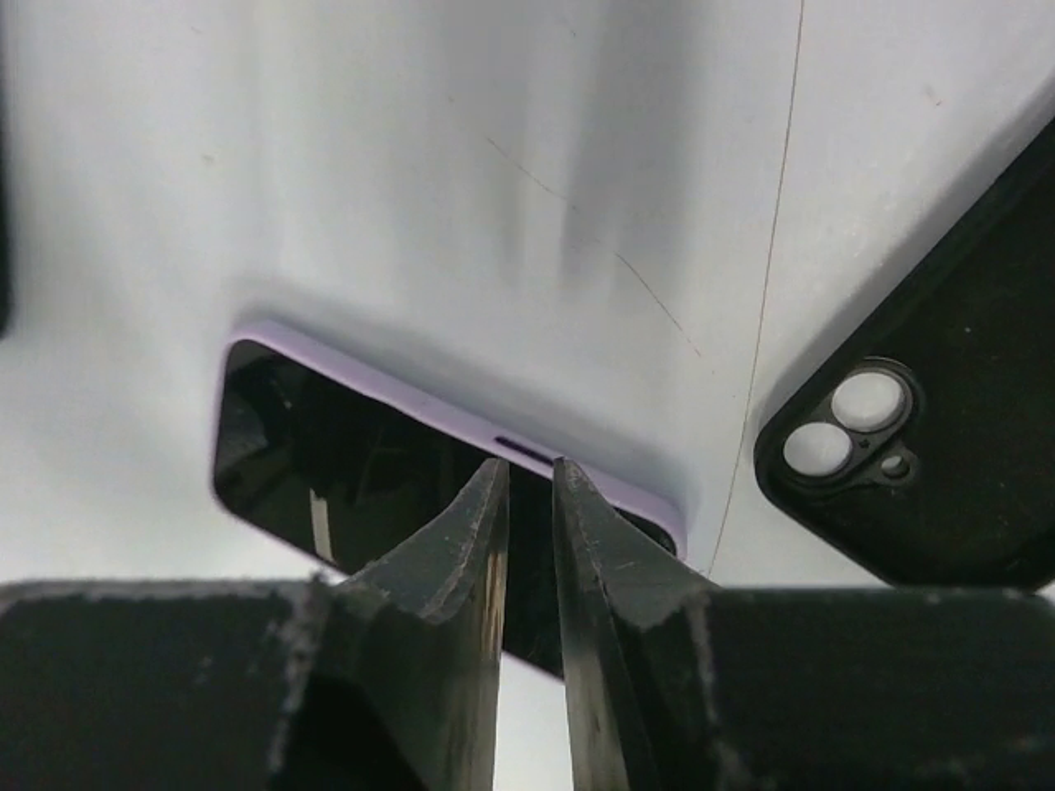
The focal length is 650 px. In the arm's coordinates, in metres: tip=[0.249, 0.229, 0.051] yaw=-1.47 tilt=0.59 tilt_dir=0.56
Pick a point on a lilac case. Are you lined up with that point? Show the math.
Lilac case: pixel (521, 452)
Going straight down, the gripper lands at: (562, 396)
Error right in the picture: about -0.011 m
Error up in the picture: about -0.018 m
Picture right, in the arm's axes = (cos(yaw), sin(yaw)) = (cos(-1.47), sin(-1.47)) = (0.101, -0.995)
Picture up, in the arm's axes = (-sin(yaw), cos(yaw)) = (0.995, 0.101)
Move = error right * picture right + error up * picture up = -0.011 * (0.101, -0.995) + (-0.018) * (0.995, 0.101) = (-0.019, 0.009) m
Target = tip + move = (0.249, 0.229) + (-0.019, 0.009) = (0.230, 0.238) m
Distance to move = sqrt((-0.019)^2 + 0.009^2) = 0.021 m
Lined up (within 0.02 m)? 0.021 >= 0.02, so no
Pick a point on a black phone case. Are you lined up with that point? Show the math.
Black phone case: pixel (965, 330)
Going straight down, the gripper lands at: (562, 396)
Error right in the picture: about 0.096 m
Error up in the picture: about 0.027 m
Picture right, in the arm's axes = (cos(yaw), sin(yaw)) = (cos(-1.47), sin(-1.47)) = (0.101, -0.995)
Picture up, in the arm's axes = (-sin(yaw), cos(yaw)) = (0.995, 0.101)
Move = error right * picture right + error up * picture up = 0.096 * (0.101, -0.995) + 0.027 * (0.995, 0.101) = (0.037, -0.093) m
Target = tip + move = (0.249, 0.229) + (0.037, -0.093) = (0.286, 0.136) m
Distance to move = sqrt(0.037^2 + (-0.093)^2) = 0.100 m
Lined up (within 0.02 m)? 0.100 >= 0.02, so no
